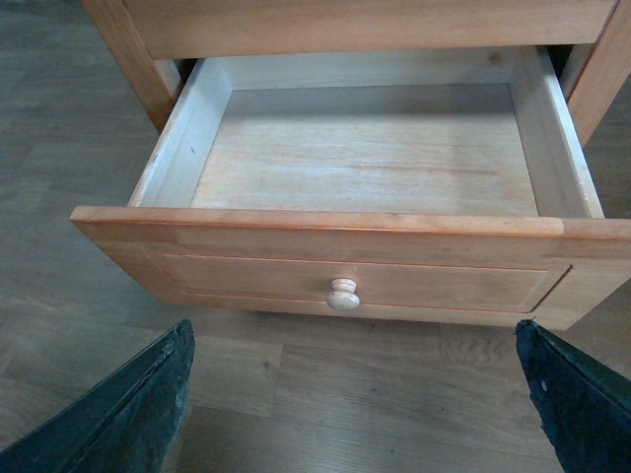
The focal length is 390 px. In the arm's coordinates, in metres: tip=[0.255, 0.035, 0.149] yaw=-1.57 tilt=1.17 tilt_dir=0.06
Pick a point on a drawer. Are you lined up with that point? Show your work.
Drawer: at (247, 281)
Spot straight below the gripper: below the image
Gap right in the image ≈ -0.086 m
Gap up in the image ≈ 0.119 m
Image right, in the arm's axes = (cos(yaw), sin(yaw)) = (cos(-1.57), sin(-1.57)) = (0.001, -1.000)
Image up, in the arm's axes = (-sin(yaw), cos(yaw)) = (1.000, 0.001)
Move = gap right × image right + gap up × image up = -0.086 × (0.001, -1.000) + 0.119 × (1.000, 0.001) = (0.119, 0.086) m
New position = tip + move = (0.255, 0.035) + (0.119, 0.086) = (0.374, 0.121) m
Distance to move = √(0.119² + 0.086²) = 0.147 m
Lined up (within 0.02 m)? 0.147 ≥ 0.02, so no
